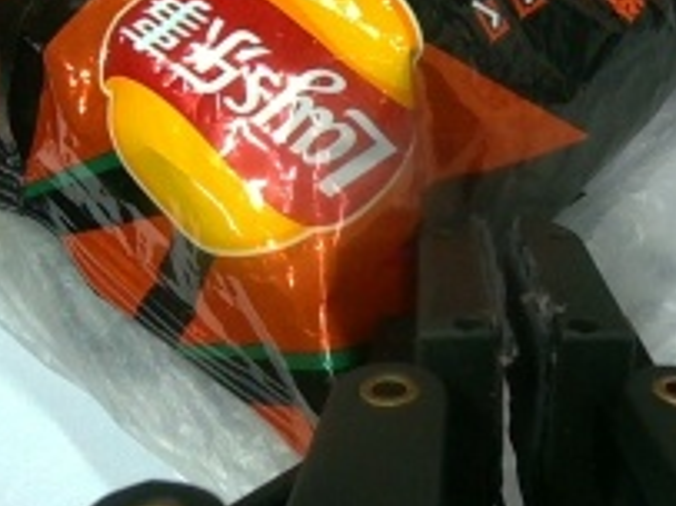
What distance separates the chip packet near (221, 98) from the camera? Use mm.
Looks like 108 mm.
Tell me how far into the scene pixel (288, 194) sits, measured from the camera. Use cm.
It's about 9.1 cm away.
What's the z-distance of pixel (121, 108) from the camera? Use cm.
11.1 cm.
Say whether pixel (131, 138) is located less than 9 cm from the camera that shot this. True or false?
false
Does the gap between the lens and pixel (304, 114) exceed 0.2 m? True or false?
false
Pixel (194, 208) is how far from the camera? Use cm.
Roughly 11.1 cm.
